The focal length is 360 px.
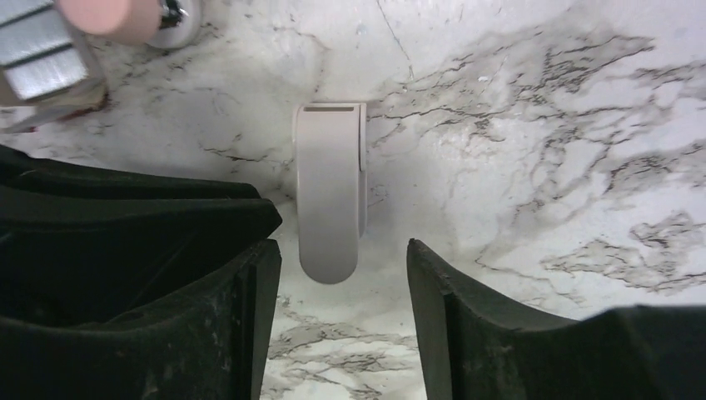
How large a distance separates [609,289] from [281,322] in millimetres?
169

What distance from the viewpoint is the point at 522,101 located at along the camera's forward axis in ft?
0.477

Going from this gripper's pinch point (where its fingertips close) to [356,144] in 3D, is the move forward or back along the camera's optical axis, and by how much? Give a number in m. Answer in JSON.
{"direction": "back", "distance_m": 0.025}

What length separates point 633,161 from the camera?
0.500 ft

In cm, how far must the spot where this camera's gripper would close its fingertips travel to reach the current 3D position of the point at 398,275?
4.5

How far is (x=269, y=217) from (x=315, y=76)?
0.199ft

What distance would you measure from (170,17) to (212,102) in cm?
3.4

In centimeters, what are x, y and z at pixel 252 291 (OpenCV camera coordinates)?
(-3.1, 2.7, 10.8)

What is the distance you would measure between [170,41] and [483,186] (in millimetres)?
142

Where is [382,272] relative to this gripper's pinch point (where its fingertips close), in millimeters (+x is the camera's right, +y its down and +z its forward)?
(19, 16, 31)

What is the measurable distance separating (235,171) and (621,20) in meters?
0.165

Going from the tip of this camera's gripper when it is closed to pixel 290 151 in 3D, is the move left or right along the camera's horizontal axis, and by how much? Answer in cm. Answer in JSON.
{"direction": "left", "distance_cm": 2.3}

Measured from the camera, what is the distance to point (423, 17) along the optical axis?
136 mm

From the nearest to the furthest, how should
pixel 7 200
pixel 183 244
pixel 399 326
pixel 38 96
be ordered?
1. pixel 7 200
2. pixel 183 244
3. pixel 38 96
4. pixel 399 326

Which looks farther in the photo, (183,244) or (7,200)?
(183,244)

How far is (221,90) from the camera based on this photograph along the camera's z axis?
0.493ft

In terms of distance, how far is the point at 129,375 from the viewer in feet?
0.176

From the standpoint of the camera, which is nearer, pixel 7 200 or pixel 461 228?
pixel 7 200

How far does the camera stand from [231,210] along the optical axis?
135mm

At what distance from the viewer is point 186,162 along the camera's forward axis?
6.43 inches

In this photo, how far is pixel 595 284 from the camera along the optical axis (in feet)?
0.581

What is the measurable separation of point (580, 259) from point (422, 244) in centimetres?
9.3

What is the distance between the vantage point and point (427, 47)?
140 millimetres

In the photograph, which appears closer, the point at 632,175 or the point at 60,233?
the point at 60,233

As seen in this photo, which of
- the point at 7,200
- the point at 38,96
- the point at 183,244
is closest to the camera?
the point at 7,200

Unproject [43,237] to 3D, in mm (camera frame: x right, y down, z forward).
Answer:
(-84, 10, 96)

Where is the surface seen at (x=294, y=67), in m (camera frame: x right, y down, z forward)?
(-0.025, -0.054, 0.145)
